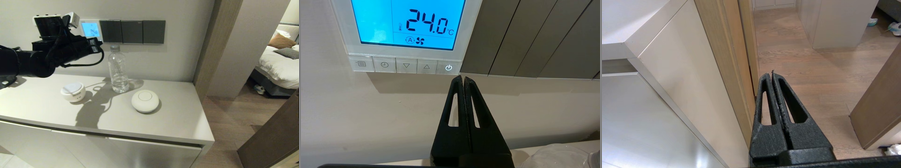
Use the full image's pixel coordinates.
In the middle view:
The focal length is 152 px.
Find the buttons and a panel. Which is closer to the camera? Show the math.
Buttons: pixel (406, 65), depth ~ 12.3 cm
Panel: pixel (347, 35), depth ~ 9.9 cm
Comparison: 9.9 < 12.3
Closer: panel
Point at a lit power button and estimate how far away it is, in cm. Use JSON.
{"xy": [448, 68], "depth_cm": 13.2}
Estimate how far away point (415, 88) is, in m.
0.167
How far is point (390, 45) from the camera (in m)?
0.110
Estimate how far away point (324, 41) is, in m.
0.115
